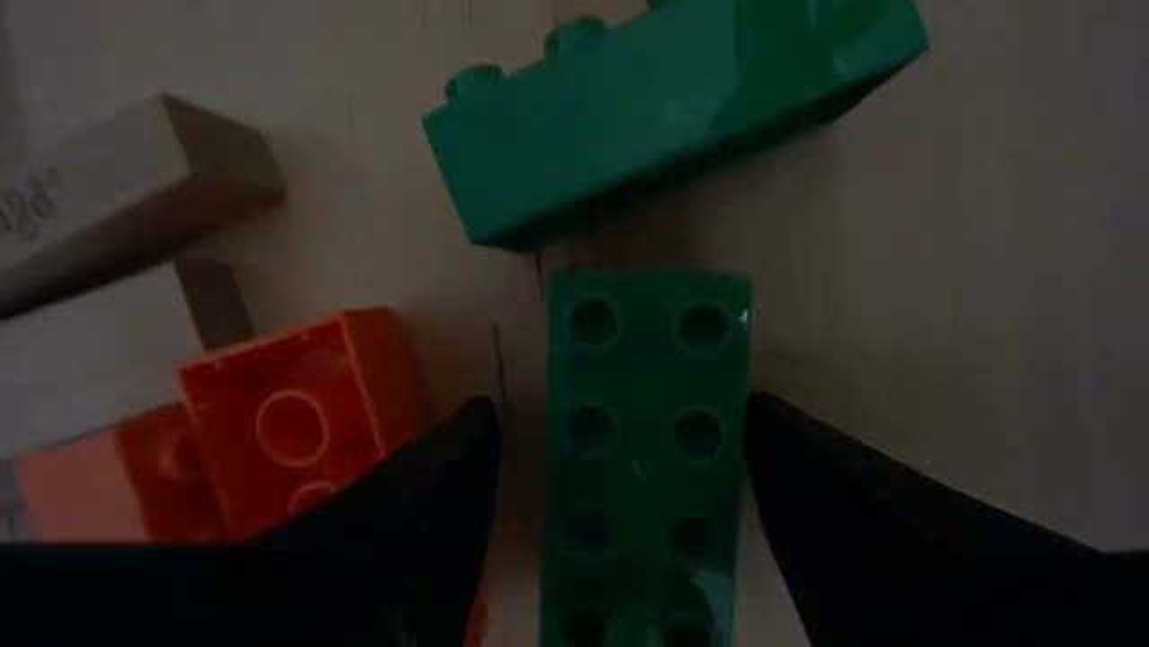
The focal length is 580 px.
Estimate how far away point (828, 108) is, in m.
0.083
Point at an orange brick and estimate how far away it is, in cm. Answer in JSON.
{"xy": [306, 398], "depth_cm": 9.2}
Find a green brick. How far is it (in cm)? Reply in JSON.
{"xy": [649, 335], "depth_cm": 8.5}
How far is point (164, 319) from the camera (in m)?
0.096
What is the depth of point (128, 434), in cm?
8.7
